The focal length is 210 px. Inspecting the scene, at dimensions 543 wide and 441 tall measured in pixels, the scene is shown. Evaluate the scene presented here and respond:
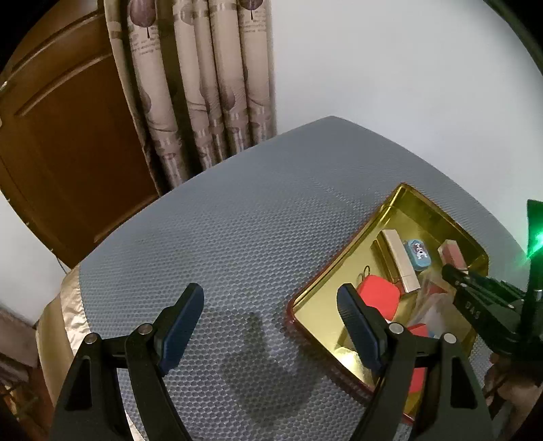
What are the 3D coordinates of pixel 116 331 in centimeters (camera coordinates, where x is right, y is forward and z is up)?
(-16.8, 16.2, -11.7)

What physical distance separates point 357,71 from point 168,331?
55.7 cm

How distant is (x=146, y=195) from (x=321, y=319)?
23.65 inches

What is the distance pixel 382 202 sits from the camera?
10.72 inches

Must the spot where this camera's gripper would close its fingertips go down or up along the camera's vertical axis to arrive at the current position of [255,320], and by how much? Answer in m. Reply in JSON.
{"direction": "down", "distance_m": 0.054}

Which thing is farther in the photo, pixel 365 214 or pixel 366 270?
pixel 365 214

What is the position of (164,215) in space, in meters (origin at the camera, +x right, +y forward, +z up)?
(-0.146, 0.266, 0.013)

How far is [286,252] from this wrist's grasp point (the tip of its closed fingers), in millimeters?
100

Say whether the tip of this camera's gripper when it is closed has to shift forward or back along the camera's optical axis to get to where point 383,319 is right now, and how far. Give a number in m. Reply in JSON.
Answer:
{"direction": "back", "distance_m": 0.057}

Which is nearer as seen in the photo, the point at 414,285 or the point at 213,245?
the point at 414,285

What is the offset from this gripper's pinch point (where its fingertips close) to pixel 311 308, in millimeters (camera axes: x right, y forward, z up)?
(40, 57, -45)

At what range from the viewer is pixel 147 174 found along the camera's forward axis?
1.709 feet

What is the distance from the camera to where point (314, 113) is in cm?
53.4

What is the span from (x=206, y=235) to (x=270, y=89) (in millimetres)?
578

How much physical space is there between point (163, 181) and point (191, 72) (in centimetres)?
35.2

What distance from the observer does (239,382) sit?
14.6 cm

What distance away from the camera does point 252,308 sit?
0.191m

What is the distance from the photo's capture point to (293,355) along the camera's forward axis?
0.161 metres

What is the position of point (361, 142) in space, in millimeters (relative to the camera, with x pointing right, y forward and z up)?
(187, 376, 168)

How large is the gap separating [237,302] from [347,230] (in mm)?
153

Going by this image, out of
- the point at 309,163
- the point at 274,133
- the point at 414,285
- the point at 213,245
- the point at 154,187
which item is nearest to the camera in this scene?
the point at 414,285

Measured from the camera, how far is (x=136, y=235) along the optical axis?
24.6cm

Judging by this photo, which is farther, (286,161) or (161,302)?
(286,161)

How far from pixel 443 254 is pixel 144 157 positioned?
2.224 feet

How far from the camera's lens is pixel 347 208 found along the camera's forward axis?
0.267 metres

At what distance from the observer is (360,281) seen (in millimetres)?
201

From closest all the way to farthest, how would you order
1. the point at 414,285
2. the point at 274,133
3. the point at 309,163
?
1. the point at 414,285
2. the point at 309,163
3. the point at 274,133
